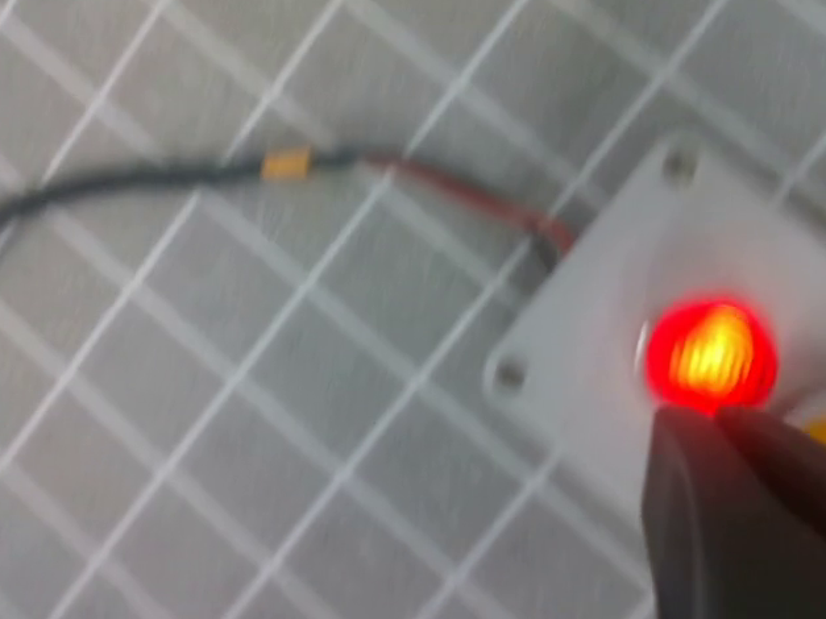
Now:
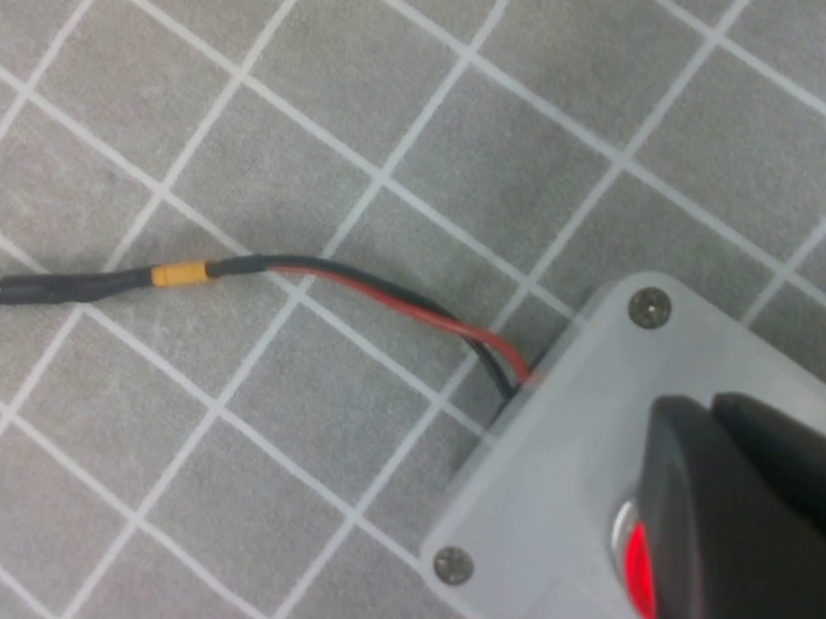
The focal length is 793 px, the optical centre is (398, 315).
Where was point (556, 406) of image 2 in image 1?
[597, 247]
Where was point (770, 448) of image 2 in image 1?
on the gripper
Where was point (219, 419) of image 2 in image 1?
[308, 294]
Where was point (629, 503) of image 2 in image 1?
[648, 322]
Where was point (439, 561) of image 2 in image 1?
[499, 371]
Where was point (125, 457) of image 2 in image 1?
[228, 324]
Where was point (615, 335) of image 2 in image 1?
[649, 190]
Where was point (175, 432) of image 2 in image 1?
[271, 304]
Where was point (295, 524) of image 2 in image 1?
[369, 385]
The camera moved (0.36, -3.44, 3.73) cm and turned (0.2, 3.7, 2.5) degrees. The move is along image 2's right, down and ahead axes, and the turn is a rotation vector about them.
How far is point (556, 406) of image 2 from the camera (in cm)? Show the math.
Same point in image 1: (597, 247)
Lens distortion: small
With the camera's turn undone = (597, 247) rotated by (-0.2, -3.7, -2.5) degrees = (540, 243)
Parallax in y = 243 - 406 = -163 px
Pixels from centre = 243 - 315 = -72 px
Depth = (focal length * move down - pixels from centre * move ahead) / parallax = (793 * (-3.44) - (-72) * 3.73) / (-163) = (-2727.92 - (-268.56)) / (-163) = -2459.36 / (-163) = 15.1 cm
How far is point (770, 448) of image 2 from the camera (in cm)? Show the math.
Same point in image 1: it moves with the camera, so can't triangulate
Estimated depth ≈ 9.6 cm
